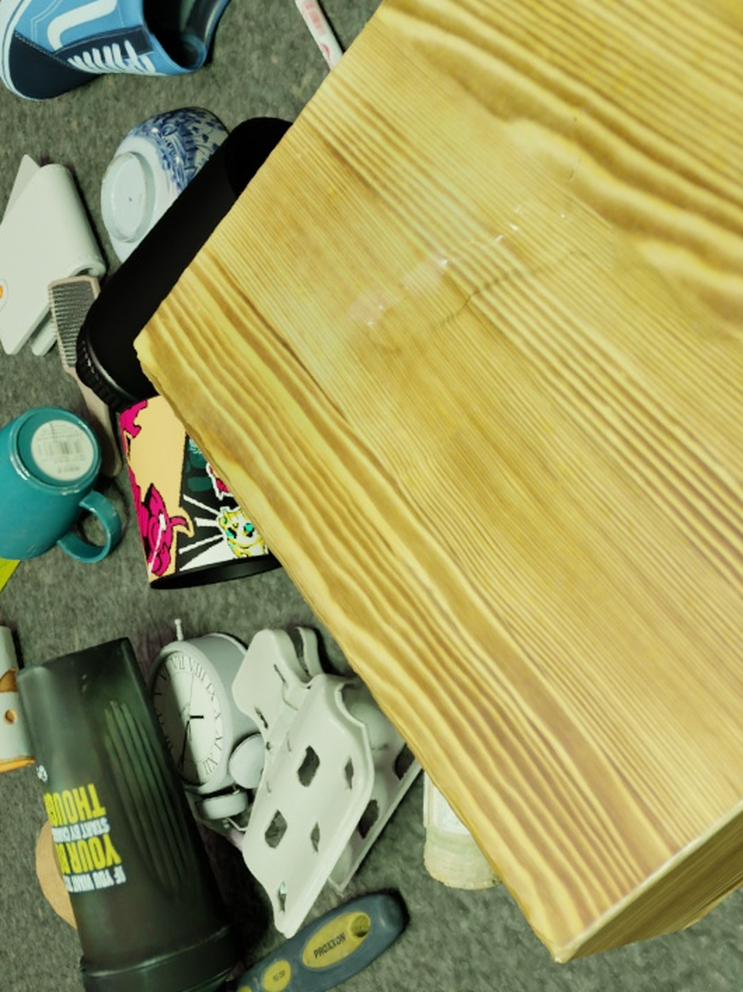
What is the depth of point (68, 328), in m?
0.85
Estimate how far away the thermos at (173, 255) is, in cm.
70.8
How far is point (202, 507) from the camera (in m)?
0.69
